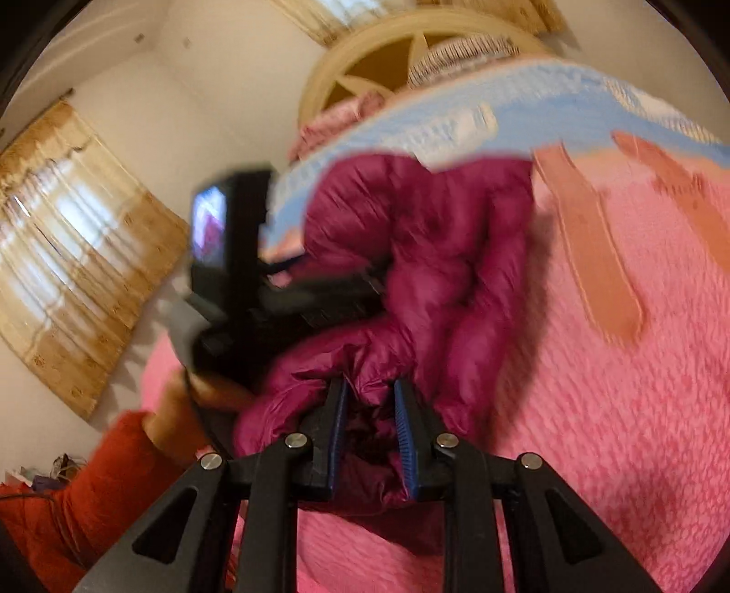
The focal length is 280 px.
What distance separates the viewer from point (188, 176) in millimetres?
1588

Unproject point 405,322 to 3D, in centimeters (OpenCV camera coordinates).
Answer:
(1.8, 0.4, 13.8)

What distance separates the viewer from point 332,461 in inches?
2.95

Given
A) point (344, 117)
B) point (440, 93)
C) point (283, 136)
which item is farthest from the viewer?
point (283, 136)

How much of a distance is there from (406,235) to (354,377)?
0.359ft

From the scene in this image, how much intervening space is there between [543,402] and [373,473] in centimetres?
8.8

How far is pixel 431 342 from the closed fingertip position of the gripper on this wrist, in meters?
0.04

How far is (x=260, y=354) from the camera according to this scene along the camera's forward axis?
153mm

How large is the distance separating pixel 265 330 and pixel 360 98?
155.2 cm

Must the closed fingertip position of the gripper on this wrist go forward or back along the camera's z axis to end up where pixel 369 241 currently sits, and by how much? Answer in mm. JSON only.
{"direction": "forward", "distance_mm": 79}

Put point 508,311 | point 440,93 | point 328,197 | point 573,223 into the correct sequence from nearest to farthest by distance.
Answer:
point 508,311 → point 573,223 → point 328,197 → point 440,93

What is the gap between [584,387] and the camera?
0.11 m

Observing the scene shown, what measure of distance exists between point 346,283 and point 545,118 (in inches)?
15.73

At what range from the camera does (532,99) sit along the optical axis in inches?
13.30

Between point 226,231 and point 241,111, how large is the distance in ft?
8.03

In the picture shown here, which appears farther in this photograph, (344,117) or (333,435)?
(344,117)

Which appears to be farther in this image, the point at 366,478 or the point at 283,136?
the point at 283,136

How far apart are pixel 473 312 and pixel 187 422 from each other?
18.8cm

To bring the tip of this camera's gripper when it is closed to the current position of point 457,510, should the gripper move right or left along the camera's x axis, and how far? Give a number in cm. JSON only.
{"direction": "right", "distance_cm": 2.0}

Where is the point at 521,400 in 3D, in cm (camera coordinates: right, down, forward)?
(7.8, 4.3, 12.4)

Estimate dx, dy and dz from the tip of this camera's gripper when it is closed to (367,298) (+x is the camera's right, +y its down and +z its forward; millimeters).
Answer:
(-1, -46, 32)

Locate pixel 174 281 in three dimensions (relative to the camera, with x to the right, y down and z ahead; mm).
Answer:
(-1274, -221, 1536)

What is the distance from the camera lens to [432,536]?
0.345 ft

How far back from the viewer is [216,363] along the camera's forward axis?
0.453 ft

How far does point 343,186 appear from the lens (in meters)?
0.20

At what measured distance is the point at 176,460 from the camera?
15.2 cm

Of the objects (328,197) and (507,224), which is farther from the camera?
(328,197)
